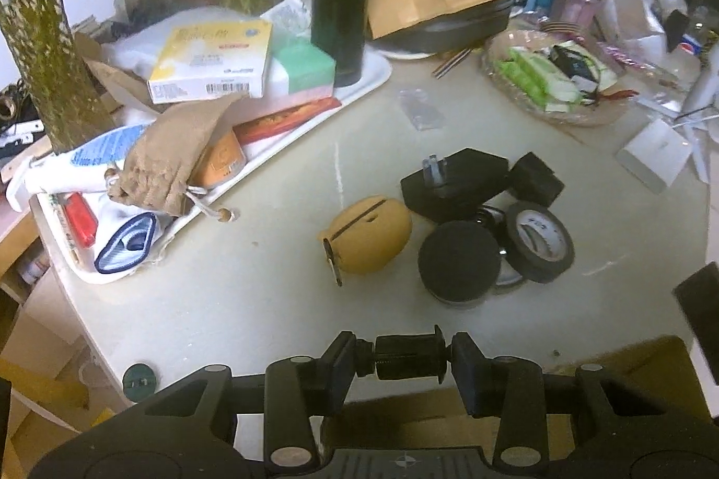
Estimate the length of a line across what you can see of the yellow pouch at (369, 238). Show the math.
Physical size ~ 5.3 cm
Edge pixels: (354, 204), (382, 268)
Size in the image = sqrt((382 - 354)**2 + (268 - 204)**2) = 70 px
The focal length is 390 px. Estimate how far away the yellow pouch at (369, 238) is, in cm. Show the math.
Depth = focal length * physical size / size in the image = 390 * 5.3 / 70 = 29.5 cm
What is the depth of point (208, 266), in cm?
29.2
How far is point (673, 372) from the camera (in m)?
0.213
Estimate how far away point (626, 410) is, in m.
0.080
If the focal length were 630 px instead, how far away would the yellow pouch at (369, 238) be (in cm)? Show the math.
Depth = focal length * physical size / size in the image = 630 * 5.3 / 70 = 47.7 cm
